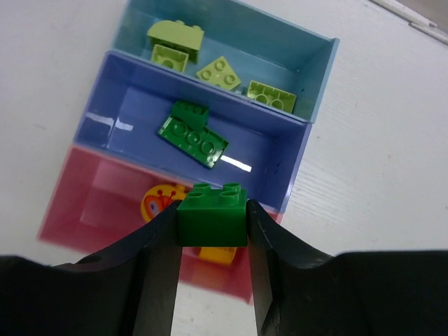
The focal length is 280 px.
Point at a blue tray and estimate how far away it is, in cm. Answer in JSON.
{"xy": [136, 92], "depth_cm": 27.2}
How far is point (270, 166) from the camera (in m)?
0.276
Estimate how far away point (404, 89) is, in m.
0.313
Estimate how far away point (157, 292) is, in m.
0.086
